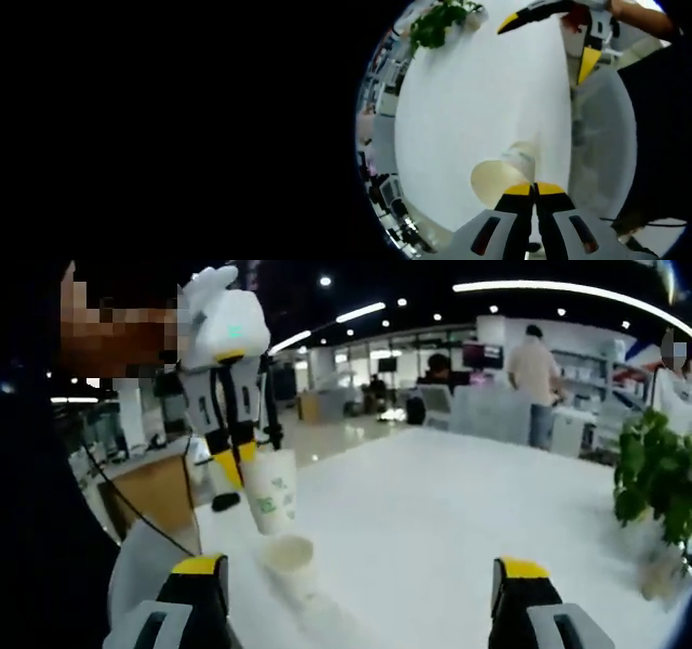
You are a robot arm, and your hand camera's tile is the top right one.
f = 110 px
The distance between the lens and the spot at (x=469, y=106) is 345 mm.
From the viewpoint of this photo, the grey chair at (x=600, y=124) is 274 mm away.
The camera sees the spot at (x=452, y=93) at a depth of 351 mm.
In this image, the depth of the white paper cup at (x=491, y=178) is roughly 98 mm.
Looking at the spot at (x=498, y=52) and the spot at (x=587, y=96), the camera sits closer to the spot at (x=587, y=96).
